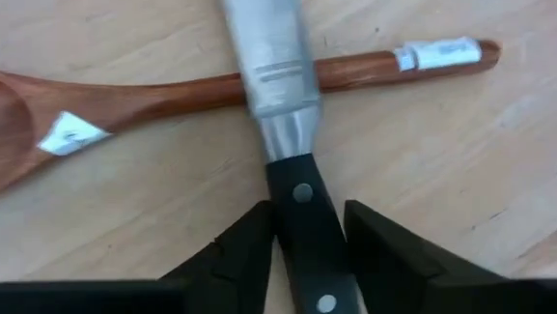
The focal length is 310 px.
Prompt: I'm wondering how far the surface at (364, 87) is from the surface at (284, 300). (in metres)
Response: 0.080 m

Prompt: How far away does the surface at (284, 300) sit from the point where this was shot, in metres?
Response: 0.110 m

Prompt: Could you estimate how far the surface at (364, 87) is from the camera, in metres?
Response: 0.108 m

